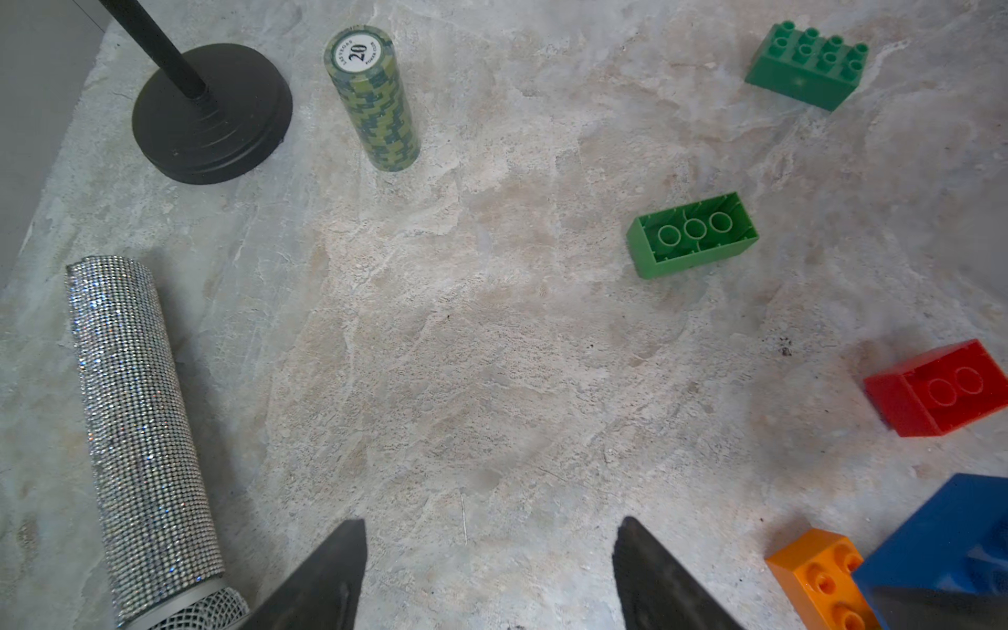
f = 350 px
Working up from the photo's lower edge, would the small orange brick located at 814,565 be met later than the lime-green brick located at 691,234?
No
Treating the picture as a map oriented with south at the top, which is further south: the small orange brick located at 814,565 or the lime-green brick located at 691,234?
The lime-green brick
